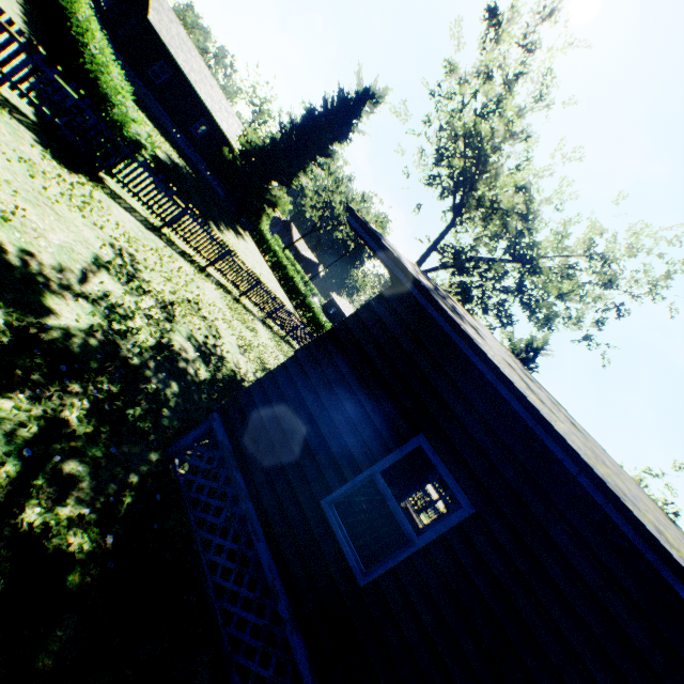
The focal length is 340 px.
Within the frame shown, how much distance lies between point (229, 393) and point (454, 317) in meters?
6.96

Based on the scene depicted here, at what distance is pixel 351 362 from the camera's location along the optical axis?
16.6 feet

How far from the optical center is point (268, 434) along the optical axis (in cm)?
504

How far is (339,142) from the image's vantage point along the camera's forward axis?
35.2 meters

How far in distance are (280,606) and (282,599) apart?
0.25 ft

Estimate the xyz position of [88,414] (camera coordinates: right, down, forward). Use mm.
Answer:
(-3407, 968, 4590)

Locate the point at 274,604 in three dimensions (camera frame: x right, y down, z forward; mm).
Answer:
(-841, 3252, 4238)

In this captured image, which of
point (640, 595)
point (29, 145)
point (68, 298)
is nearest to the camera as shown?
point (640, 595)

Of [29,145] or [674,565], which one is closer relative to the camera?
[674,565]

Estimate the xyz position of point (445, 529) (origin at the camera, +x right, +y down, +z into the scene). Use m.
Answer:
(1.18, 2.14, 3.90)

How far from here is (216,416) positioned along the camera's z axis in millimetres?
5340

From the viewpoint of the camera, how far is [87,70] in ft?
39.5

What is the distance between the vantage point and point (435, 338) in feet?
15.8

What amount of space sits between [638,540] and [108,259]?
380 inches

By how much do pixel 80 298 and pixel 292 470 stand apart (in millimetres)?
4735

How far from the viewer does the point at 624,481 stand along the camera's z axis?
4742 mm

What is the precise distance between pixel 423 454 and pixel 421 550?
1021 cm

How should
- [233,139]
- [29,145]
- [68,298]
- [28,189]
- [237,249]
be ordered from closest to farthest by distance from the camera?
[68,298]
[28,189]
[29,145]
[237,249]
[233,139]

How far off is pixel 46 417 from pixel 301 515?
3.30 m

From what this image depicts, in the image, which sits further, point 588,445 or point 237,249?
point 237,249

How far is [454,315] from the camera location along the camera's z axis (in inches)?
152

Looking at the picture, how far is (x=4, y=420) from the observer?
11.9 ft

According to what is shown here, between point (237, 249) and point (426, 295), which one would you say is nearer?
point (426, 295)
